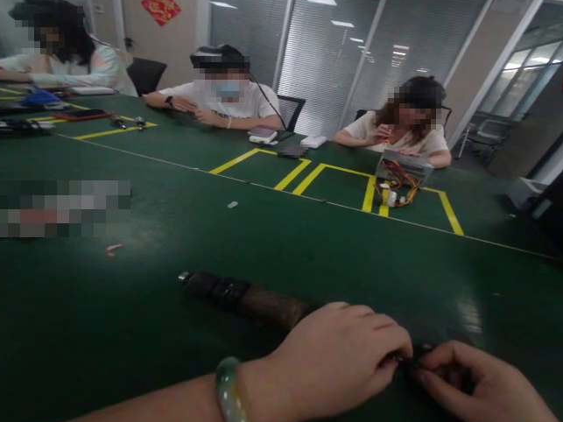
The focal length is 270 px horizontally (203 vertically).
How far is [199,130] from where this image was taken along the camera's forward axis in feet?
3.371

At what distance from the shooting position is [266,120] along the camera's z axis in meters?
1.044

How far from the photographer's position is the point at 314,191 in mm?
669

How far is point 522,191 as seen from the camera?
0.739m

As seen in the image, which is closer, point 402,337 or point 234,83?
point 402,337

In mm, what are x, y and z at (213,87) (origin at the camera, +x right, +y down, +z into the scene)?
(-299, -724, 1134)

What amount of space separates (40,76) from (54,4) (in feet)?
1.422

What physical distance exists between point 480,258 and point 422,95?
2.775 ft

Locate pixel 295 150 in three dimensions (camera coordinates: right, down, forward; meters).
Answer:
(0.052, -0.290, 0.930)

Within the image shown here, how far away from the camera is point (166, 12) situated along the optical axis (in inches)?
98.60

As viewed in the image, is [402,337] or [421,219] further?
[421,219]

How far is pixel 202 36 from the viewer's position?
261.2cm

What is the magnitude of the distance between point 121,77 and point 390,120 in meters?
1.553

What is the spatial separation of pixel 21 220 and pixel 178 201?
0.691 ft

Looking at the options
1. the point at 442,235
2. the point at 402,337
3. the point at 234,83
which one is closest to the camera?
the point at 402,337

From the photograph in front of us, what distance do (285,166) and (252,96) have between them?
0.638 meters

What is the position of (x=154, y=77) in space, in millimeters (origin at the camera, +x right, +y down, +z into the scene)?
(-850, -1195, 1751)

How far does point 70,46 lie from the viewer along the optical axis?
1.443 m

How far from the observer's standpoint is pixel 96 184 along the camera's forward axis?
0.544 m

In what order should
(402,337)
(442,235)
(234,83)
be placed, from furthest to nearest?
(234,83) → (442,235) → (402,337)

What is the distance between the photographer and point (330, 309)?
311mm

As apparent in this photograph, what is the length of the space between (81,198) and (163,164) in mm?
216
